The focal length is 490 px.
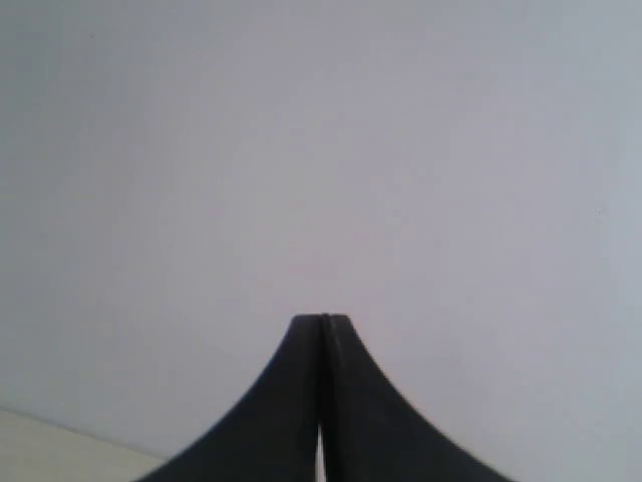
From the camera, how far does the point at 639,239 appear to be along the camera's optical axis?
683 millimetres

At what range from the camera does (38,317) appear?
63.7 centimetres

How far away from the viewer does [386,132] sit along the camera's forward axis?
65.0 cm

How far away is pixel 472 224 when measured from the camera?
66.8 centimetres

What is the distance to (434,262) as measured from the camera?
26.47 inches

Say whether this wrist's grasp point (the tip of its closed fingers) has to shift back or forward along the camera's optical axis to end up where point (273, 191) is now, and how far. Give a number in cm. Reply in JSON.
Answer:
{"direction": "forward", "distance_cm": 53.0}

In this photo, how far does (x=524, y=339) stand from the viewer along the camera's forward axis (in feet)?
2.246

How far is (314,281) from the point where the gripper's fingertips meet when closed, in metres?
0.548

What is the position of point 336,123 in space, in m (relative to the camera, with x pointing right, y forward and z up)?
(0.023, 0.646, 0.125)

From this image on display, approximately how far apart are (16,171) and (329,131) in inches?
15.57

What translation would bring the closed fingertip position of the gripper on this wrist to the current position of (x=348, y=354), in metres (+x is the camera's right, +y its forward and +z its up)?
(0.004, -0.025, 0.006)

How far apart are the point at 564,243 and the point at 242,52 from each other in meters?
0.496

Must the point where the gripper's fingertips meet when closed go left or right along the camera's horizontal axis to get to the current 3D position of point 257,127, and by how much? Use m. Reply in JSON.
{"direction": "left", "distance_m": 0.082}

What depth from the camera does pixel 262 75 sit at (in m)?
0.635

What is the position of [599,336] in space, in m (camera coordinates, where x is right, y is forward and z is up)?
(0.387, 0.690, -0.163)

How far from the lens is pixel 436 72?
0.646m

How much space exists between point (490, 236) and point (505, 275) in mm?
58

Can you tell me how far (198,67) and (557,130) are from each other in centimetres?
47.7

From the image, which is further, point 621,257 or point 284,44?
point 621,257

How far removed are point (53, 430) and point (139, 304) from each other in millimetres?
185

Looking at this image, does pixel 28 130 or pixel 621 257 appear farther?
pixel 621 257

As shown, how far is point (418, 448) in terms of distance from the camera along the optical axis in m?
0.066

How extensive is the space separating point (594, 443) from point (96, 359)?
696 millimetres

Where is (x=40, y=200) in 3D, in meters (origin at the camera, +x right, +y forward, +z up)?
(-0.351, 0.628, 0.023)
